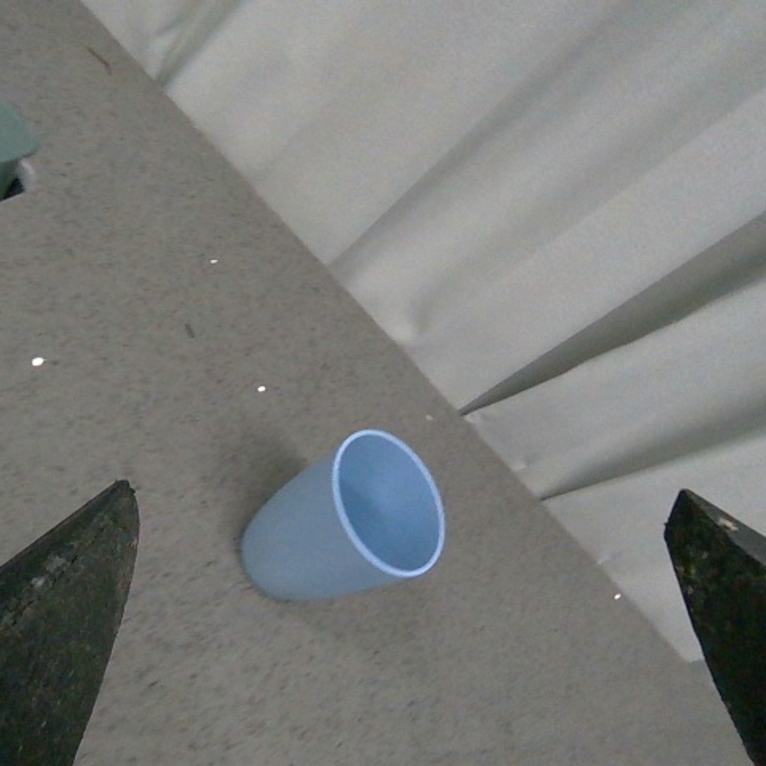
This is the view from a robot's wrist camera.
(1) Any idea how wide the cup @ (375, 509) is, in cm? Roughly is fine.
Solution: Close to 7 centimetres.
